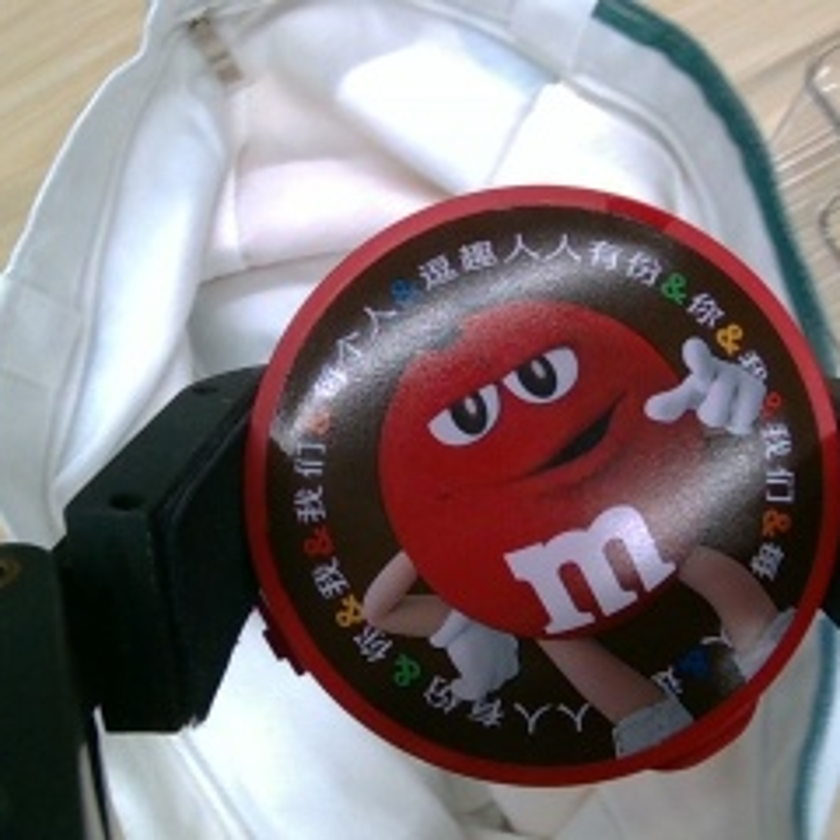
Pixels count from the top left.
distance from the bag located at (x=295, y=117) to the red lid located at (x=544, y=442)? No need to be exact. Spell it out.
twenty-six centimetres
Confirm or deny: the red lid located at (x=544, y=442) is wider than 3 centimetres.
yes
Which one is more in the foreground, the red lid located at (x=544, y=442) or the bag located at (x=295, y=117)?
the red lid
